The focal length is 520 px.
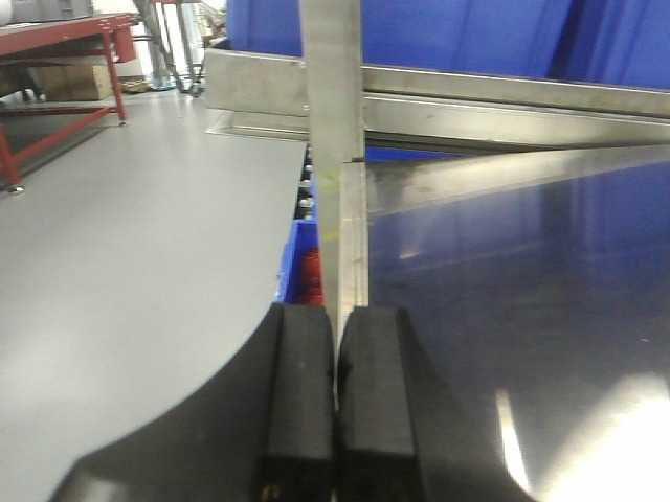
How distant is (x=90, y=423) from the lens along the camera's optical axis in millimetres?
1130

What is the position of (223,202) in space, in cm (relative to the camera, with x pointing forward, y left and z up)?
(221.7, 44.7, 10.0)

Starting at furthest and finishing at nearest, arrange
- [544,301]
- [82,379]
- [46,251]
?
[46,251], [82,379], [544,301]

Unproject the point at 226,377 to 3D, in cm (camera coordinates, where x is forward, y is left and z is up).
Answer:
(8.9, 1.7, -2.6)

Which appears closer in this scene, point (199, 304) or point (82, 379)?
point (82, 379)

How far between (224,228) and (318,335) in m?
1.914

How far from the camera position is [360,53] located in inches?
22.26

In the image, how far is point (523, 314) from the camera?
351mm

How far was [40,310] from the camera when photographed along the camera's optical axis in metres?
1.547

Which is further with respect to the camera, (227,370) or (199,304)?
(199,304)

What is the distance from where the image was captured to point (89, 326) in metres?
1.456

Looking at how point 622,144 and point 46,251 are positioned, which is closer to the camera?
point 622,144

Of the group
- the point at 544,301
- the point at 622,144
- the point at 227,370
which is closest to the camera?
the point at 227,370

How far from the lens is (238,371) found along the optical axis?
0.296ft

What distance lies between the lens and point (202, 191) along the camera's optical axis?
233.4 cm

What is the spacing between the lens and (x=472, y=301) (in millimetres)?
366

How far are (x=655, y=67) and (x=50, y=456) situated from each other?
126.2cm

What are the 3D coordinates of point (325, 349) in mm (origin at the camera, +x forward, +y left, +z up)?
(100, 1, -24)

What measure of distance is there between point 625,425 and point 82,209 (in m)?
2.304

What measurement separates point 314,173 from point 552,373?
0.347 metres

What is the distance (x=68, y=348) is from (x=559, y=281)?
1.331m

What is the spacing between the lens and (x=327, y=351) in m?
0.099

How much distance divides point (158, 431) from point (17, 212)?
2549 mm
